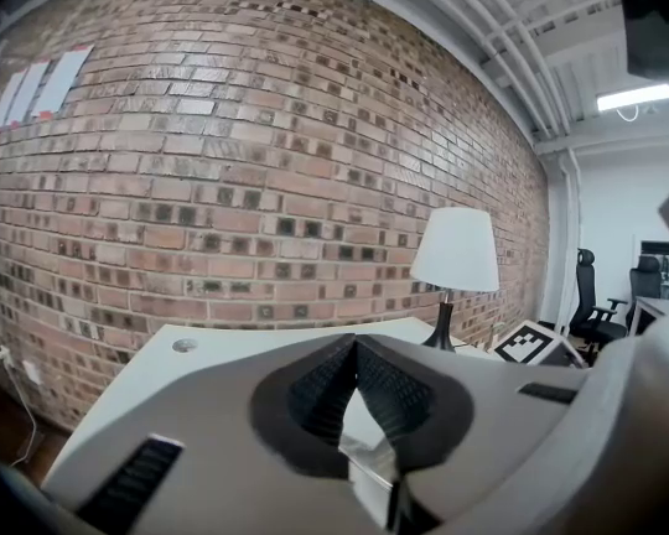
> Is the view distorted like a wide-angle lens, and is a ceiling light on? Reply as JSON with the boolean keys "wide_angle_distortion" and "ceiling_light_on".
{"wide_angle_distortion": true, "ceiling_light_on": true}
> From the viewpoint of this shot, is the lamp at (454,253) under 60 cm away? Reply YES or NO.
YES
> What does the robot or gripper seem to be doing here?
Unclear; perhaps working at a white desk.
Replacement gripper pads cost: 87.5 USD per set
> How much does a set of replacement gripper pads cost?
87.5 USD
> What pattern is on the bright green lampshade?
The lampshade is plain white, not green.
